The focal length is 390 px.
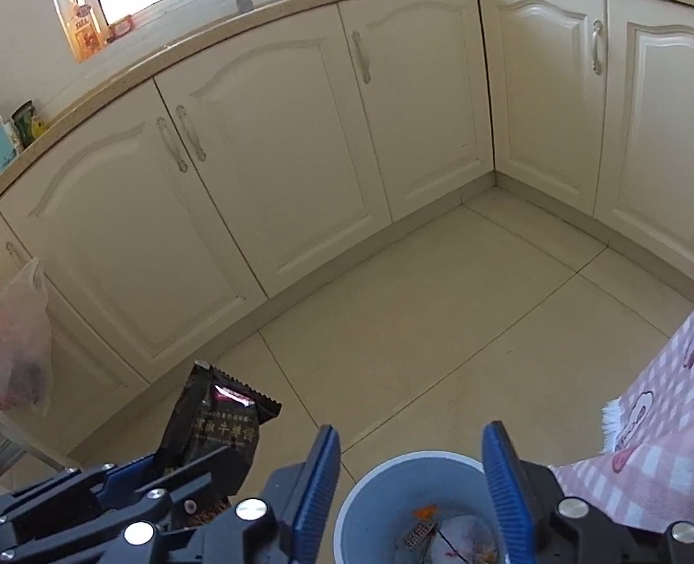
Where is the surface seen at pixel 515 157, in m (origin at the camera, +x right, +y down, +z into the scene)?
(0.528, -0.420, 1.146)

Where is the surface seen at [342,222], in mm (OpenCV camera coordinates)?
(-15, -166, 1091)

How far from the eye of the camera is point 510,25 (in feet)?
2.757

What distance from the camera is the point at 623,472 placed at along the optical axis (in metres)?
0.125

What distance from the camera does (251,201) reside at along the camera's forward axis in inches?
36.14

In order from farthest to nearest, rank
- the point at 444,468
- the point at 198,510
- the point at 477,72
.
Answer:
the point at 477,72, the point at 444,468, the point at 198,510

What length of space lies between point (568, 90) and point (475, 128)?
35.7 centimetres

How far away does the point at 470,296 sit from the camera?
0.995 meters

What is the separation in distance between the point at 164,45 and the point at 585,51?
4.068 ft

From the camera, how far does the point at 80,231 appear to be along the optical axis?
0.721 m

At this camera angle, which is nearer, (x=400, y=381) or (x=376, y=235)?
(x=400, y=381)

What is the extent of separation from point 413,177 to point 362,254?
0.906 ft

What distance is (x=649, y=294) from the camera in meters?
0.818

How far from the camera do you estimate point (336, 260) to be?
1.148m

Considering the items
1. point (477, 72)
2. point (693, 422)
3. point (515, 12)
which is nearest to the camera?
point (693, 422)

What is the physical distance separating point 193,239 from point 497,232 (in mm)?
867

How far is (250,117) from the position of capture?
2.638 ft

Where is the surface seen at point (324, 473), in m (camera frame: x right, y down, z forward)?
(-0.007, 0.050, 0.095)

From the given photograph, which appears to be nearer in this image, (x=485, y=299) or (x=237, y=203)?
(x=237, y=203)

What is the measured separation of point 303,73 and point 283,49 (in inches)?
3.11

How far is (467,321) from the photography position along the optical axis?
94.0cm

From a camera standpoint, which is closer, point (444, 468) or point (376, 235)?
point (444, 468)

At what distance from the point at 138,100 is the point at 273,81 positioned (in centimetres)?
29.6
